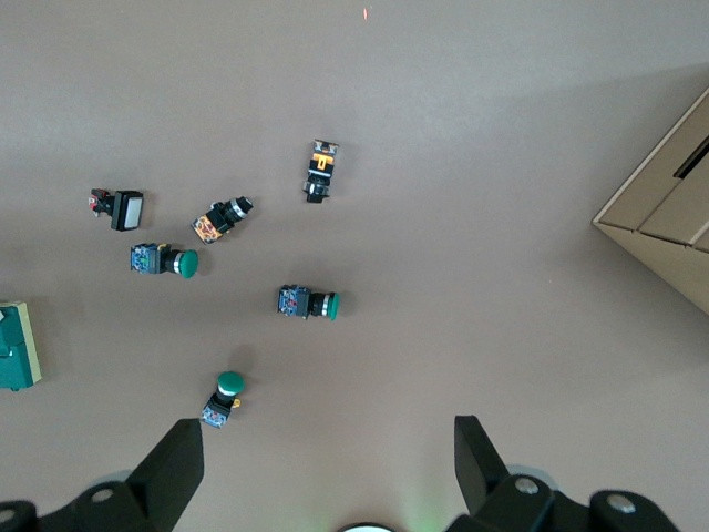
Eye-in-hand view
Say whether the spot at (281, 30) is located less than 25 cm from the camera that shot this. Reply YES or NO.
NO
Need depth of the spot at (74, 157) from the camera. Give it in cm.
54.8 cm
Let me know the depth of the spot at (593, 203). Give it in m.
0.551 m
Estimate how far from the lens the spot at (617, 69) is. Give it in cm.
51.1 cm
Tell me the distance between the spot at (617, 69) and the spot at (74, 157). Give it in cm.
68.6 cm
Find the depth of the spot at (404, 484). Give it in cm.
66.4 cm
